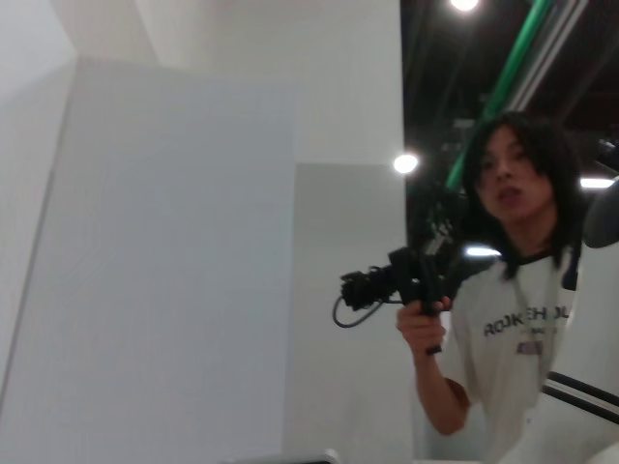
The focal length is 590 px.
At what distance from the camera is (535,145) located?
107.7 centimetres

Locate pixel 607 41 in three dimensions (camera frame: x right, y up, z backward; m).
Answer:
(1.800, 1.145, -3.507)

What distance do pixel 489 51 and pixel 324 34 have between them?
1990 mm

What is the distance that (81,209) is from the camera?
0.911 m

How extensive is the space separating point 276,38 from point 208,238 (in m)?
1.597

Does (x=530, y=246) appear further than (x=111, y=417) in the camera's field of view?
Yes

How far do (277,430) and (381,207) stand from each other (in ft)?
4.349

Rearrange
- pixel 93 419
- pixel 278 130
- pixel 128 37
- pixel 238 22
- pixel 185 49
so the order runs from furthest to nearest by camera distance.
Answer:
pixel 238 22, pixel 185 49, pixel 128 37, pixel 278 130, pixel 93 419

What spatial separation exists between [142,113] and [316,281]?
1.041 m

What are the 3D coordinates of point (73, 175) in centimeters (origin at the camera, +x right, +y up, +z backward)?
(-35.9, 9.3, -92.9)

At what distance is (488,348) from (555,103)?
3.446 m

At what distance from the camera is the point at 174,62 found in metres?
1.731

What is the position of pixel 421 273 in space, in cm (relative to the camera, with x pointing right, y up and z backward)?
(18.5, -6.0, -92.0)

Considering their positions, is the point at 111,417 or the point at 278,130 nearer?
the point at 111,417

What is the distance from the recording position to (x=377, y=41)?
235.4 cm

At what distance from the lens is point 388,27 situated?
2.385 meters

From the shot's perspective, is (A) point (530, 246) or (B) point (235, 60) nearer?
(A) point (530, 246)

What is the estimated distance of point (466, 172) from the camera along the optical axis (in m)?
1.182

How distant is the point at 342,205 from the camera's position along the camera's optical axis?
2.036 metres

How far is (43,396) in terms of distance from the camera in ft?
2.629

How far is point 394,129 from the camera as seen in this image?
86.26 inches

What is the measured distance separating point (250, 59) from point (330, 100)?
1.145 feet

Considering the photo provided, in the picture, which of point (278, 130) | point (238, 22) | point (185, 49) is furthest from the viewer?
point (238, 22)
